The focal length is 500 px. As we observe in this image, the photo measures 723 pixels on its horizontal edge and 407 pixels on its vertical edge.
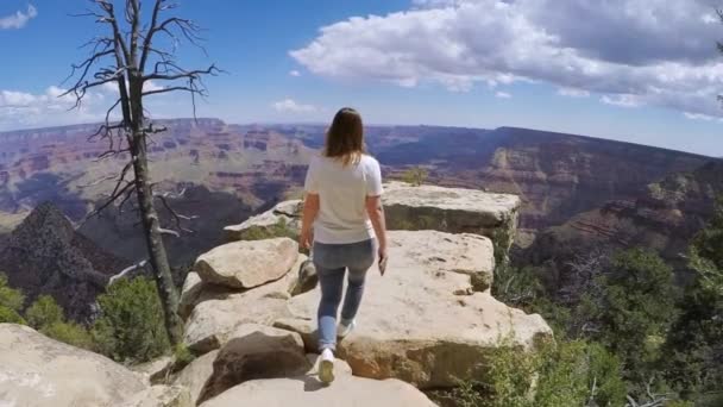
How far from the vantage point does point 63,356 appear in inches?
182

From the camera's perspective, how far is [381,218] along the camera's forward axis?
492cm

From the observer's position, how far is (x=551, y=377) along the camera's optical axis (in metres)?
4.86

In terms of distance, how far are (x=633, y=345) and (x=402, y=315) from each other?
2321cm

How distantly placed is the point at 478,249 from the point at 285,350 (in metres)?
5.49

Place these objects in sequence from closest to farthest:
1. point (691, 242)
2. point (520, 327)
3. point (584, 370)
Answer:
point (520, 327), point (584, 370), point (691, 242)

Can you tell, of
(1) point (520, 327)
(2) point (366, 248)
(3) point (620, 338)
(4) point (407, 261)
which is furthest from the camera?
(3) point (620, 338)

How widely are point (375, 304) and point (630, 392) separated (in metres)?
17.5

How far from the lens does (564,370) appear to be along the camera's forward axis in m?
5.00

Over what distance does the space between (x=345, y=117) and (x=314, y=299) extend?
344 cm

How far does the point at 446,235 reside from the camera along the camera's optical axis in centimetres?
1060

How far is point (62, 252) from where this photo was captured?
210 feet

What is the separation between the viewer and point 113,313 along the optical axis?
14.6m

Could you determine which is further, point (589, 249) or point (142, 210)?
point (589, 249)

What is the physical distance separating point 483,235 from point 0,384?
412 inches

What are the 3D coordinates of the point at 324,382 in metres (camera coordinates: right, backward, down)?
(-0.36, -4.77, 1.71)

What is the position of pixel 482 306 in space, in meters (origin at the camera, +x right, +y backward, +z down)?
(1.66, -6.84, 1.41)

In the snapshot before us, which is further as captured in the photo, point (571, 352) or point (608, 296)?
point (608, 296)

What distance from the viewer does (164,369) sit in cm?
739

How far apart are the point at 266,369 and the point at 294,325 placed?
84cm

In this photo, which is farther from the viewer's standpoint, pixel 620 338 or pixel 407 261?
pixel 620 338

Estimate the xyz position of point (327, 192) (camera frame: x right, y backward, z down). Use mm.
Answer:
(-323, -4754, -108)

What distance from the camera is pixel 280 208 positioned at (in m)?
16.1
